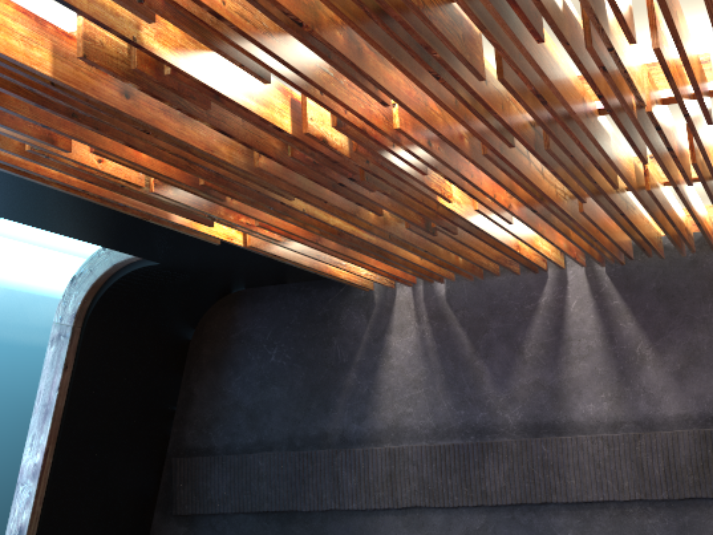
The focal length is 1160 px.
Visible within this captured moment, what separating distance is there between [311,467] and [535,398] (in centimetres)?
183

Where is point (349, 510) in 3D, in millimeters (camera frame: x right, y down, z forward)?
(-59, 1828, 9011)

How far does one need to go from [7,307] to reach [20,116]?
17.6 ft

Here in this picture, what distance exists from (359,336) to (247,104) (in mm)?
4890

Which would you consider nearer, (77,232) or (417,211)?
(417,211)

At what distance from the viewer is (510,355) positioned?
8734 millimetres

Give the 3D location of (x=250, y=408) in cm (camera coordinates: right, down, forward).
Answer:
(-86, 112, 944)

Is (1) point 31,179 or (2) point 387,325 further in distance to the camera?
(2) point 387,325

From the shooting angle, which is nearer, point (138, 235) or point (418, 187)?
point (418, 187)

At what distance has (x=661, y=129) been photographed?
5101mm

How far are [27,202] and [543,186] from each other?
2752 mm

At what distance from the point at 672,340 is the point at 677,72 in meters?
3.98

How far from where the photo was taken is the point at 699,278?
8.32 meters

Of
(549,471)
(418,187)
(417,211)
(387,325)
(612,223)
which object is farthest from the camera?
(387,325)

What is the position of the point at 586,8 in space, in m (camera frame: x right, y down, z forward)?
(0.72, -0.82, 3.67)

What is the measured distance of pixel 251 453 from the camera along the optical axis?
9.38 meters

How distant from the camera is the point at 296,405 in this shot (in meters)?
9.29

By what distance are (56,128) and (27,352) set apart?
5.41 meters

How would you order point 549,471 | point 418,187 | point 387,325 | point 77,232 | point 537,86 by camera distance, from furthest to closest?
1. point 387,325
2. point 549,471
3. point 77,232
4. point 418,187
5. point 537,86

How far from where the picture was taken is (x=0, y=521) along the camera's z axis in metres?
9.07

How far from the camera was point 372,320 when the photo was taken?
9162mm

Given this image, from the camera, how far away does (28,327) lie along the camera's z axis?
9636 millimetres

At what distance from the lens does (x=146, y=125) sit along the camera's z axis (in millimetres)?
4574
